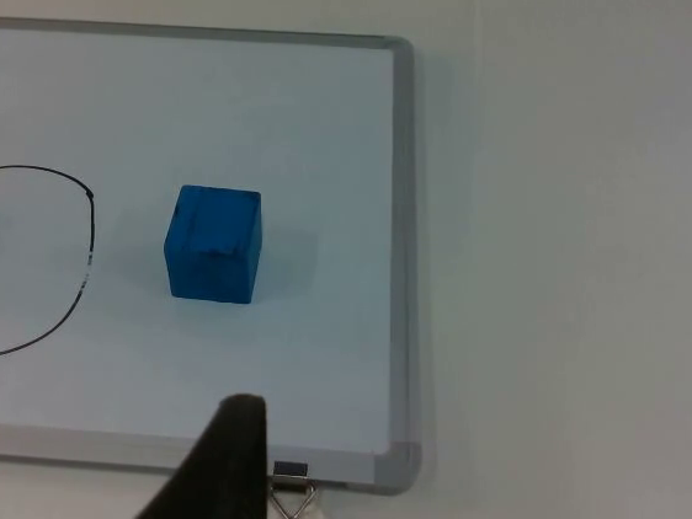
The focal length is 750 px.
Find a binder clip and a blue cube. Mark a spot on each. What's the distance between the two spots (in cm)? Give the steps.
Binder clip: pixel (291, 475), depth ~ 38.4 cm
Blue cube: pixel (216, 244), depth ~ 42.5 cm
Difference across the image ~ 12.6 cm
Depth difference = 42.5 - 38.4 = 4.1 cm
Total distance = sqrt(difference across the image**2 + depth difference**2) = sqrt(12.6**2 + 4.1**2) = 13.3 cm
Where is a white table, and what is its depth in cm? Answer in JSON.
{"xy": [559, 237], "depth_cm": 50.0}
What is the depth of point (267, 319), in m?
0.45
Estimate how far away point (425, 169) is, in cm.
54.3
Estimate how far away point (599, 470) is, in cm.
39.5
